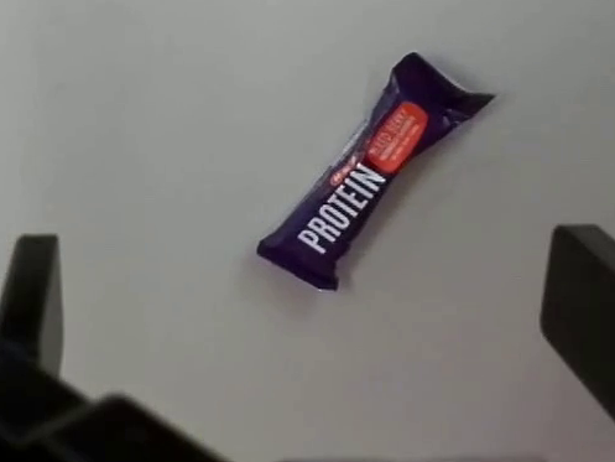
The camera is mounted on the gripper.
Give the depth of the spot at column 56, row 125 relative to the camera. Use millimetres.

Roughly 473 mm.

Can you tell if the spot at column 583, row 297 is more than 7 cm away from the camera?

Yep.

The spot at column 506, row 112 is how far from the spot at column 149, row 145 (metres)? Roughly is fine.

Roughly 0.19 m.

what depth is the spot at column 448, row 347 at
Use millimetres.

Roughly 568 mm.

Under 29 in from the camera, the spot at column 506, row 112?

Yep.

